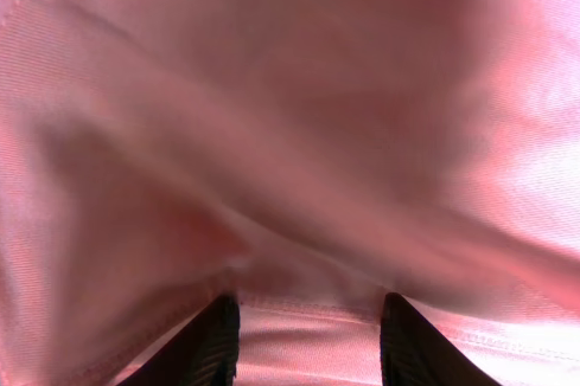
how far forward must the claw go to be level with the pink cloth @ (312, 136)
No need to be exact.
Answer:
About 1 cm.
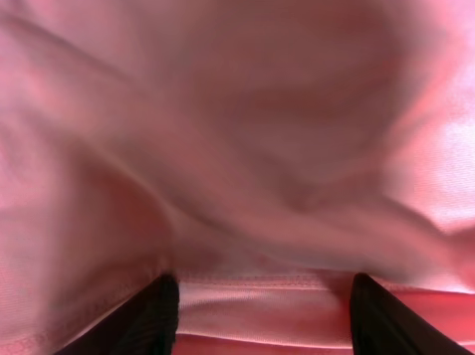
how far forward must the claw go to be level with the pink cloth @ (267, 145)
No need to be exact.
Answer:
About 1 cm.
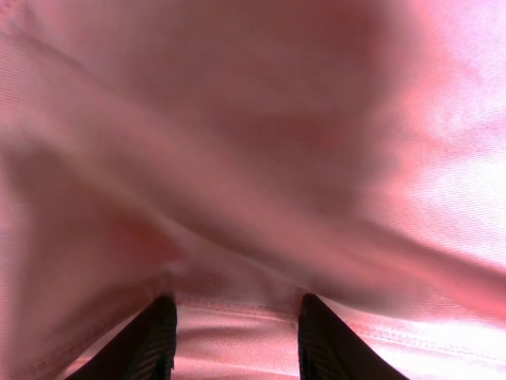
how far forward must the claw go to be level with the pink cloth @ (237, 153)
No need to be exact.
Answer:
About 1 cm.
